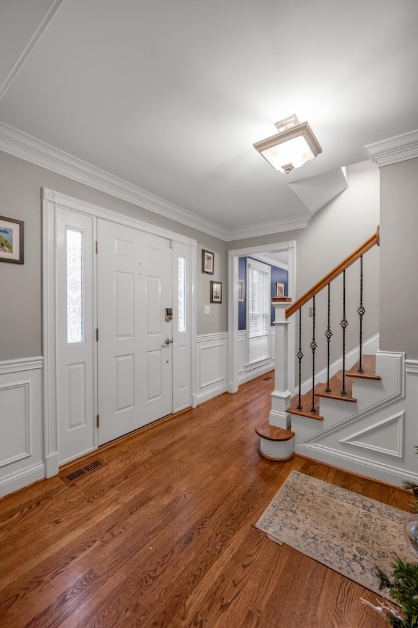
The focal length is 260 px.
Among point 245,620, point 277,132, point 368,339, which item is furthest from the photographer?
point 368,339

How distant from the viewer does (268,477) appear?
2059 mm

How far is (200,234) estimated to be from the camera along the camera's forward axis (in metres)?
3.65

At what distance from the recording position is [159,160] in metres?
2.16

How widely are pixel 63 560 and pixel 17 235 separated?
202 cm

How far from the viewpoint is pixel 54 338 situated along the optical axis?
83.0 inches

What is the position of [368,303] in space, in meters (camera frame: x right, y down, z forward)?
(1.80, -0.11, 2.99)

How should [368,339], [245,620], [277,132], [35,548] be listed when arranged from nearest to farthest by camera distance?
[245,620]
[35,548]
[277,132]
[368,339]

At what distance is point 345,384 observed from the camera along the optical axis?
249cm

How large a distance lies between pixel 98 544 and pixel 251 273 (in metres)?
4.30

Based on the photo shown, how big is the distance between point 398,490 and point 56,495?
2460 millimetres

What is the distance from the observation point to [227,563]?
1.36m

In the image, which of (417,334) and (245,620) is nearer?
(245,620)

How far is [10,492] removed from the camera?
1.88 metres

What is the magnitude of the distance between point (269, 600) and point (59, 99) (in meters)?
2.81

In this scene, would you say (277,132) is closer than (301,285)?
Yes

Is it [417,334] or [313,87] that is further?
[417,334]

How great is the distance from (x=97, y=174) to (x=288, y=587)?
3.06 m

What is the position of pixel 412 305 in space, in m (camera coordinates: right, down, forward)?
(1.49, -0.06, 1.93)

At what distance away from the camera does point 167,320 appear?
311cm

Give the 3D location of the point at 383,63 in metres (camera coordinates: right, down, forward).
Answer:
(0.88, -1.26, 1.33)

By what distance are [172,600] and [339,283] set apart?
10.1 ft

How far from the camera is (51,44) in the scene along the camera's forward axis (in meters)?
1.21
